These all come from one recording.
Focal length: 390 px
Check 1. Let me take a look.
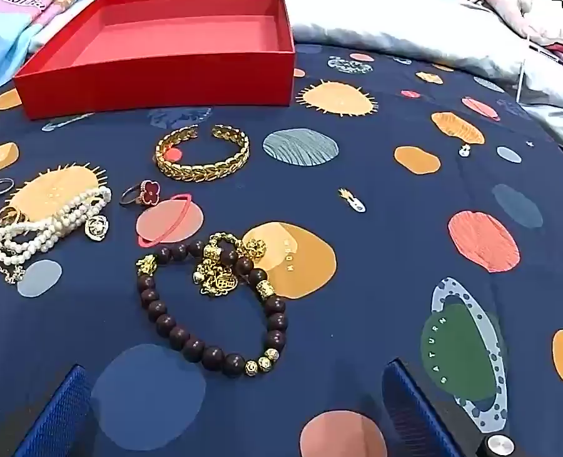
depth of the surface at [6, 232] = 16.2cm.
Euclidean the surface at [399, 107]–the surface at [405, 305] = 22.4cm.
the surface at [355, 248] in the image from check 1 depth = 18.5cm.
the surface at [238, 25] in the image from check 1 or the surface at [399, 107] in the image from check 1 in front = The surface at [399, 107] in the image from check 1.
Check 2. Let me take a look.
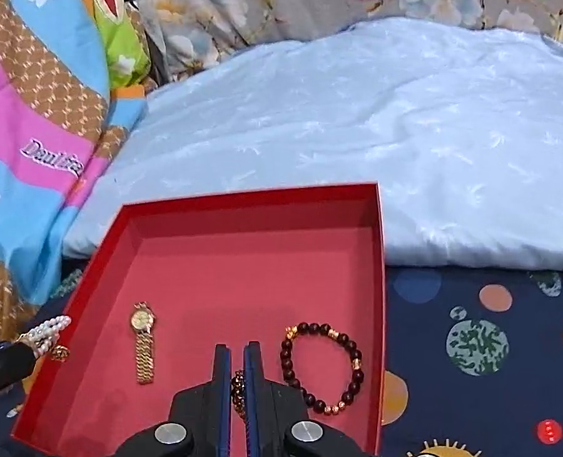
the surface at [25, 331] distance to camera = 35.7cm.
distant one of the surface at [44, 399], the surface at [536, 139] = The surface at [536, 139].
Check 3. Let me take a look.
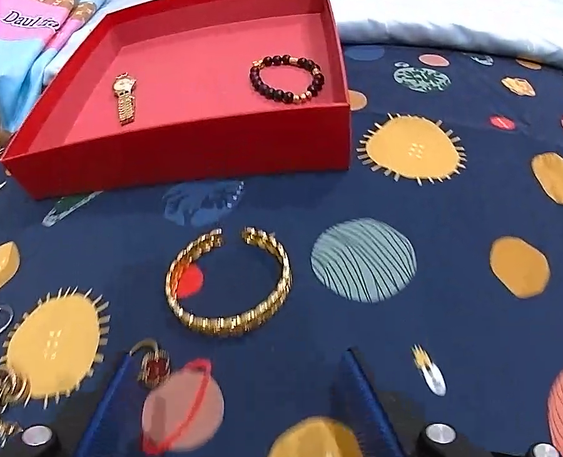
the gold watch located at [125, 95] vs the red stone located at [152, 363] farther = The gold watch.
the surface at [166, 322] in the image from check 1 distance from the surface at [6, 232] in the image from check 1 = 10.5cm.
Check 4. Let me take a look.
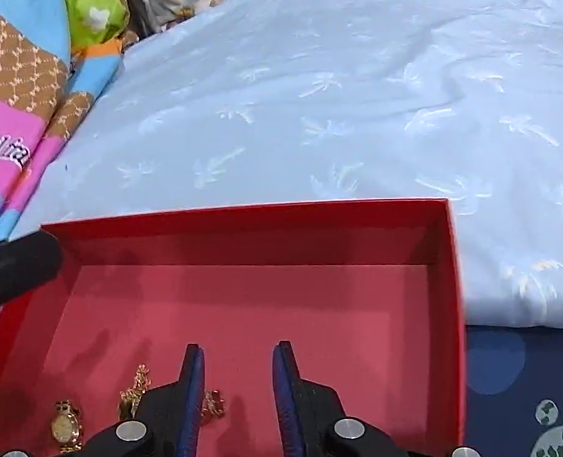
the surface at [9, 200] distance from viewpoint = 33.4cm.
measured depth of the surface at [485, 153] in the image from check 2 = 41.6cm.
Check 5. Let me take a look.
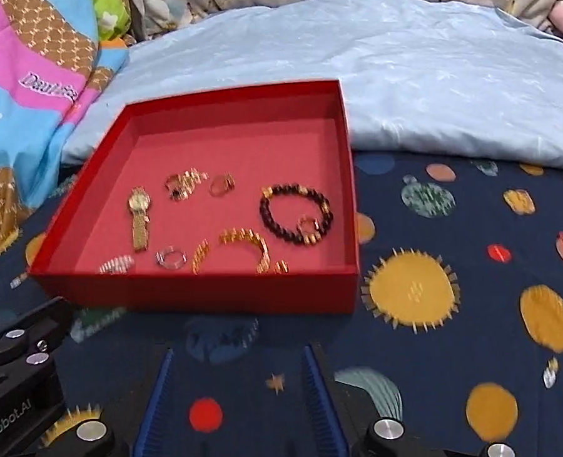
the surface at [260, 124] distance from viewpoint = 41.5cm.
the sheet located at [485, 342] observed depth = 21.8cm.
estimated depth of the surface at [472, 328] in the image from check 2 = 26.7cm.
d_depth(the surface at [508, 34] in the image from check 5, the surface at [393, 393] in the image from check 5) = 60.0cm.
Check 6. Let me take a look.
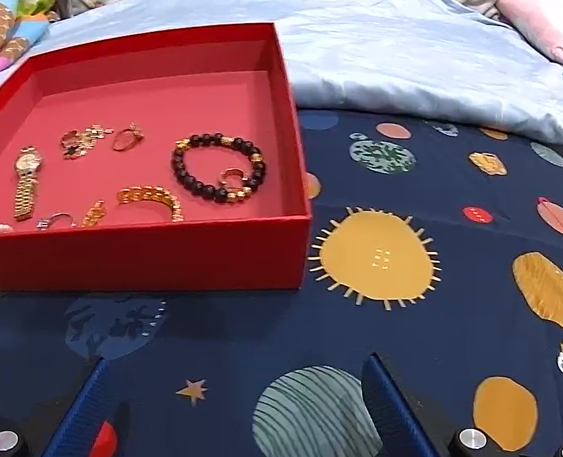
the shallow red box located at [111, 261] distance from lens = 15.5cm.
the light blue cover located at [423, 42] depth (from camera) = 53.9cm.
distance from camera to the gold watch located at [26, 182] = 22.8cm.
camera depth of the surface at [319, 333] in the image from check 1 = 14.8cm.
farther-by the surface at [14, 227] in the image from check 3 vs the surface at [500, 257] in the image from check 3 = 7.0cm.
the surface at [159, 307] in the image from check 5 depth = 25.8cm.
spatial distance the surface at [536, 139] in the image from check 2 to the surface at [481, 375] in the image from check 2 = 36.3cm.
